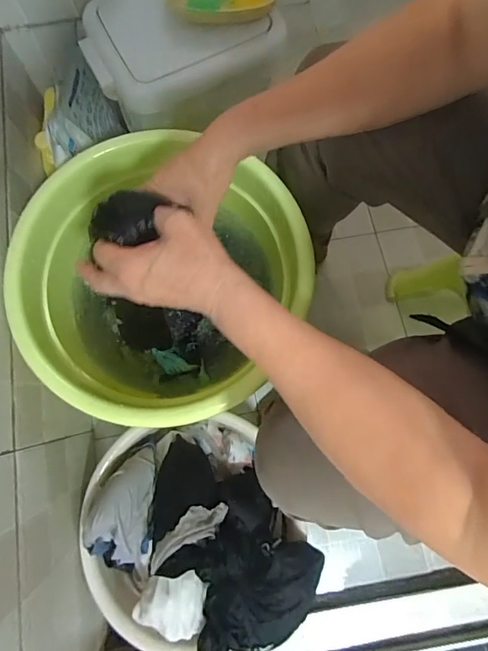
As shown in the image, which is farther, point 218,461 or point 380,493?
point 218,461

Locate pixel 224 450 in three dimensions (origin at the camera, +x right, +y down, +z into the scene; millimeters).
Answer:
(-34, 190, 674)

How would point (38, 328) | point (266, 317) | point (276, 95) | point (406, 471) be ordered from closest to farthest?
point (406, 471) → point (266, 317) → point (276, 95) → point (38, 328)

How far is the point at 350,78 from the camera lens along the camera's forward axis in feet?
1.097

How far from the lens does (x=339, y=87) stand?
13.31 inches

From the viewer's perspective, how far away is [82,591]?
633mm

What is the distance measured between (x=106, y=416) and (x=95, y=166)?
31.2cm

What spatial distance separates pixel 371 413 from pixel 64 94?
0.605 meters

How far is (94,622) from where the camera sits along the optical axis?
0.649 m

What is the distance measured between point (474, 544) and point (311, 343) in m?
0.137

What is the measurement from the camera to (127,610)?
60.4cm

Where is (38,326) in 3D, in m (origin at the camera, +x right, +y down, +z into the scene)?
(-0.242, -0.001, 0.472)

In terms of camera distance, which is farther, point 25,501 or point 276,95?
point 25,501

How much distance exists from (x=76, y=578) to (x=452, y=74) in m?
0.754

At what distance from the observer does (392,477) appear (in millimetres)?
263

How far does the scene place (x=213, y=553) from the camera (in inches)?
22.07

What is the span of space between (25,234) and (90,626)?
56.8cm

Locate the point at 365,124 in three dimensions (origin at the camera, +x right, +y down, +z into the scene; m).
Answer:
(0.109, -0.184, 0.366)

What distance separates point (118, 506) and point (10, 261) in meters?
0.351

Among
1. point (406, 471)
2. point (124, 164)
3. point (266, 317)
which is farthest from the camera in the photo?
point (124, 164)

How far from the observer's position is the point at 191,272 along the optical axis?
298 millimetres

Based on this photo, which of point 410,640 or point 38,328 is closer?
point 38,328

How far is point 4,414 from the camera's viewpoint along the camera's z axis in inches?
17.58
